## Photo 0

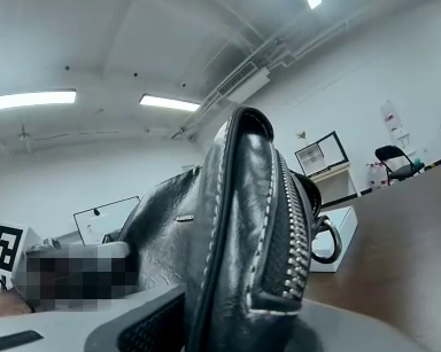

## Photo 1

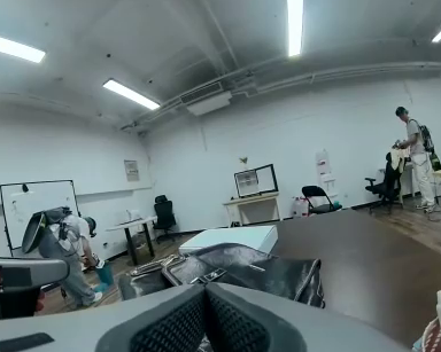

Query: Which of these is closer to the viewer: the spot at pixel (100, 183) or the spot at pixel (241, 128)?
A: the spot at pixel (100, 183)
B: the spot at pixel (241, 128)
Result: A: the spot at pixel (100, 183)
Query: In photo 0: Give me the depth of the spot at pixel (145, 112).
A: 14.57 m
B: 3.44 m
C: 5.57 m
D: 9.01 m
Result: B: 3.44 m
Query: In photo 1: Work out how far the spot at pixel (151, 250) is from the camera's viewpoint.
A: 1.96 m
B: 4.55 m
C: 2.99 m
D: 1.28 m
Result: C: 2.99 m
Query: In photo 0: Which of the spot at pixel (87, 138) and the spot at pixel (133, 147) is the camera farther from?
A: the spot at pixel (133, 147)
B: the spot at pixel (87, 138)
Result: A: the spot at pixel (133, 147)
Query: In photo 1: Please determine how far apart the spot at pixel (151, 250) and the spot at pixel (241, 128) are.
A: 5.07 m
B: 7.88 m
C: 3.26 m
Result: C: 3.26 m
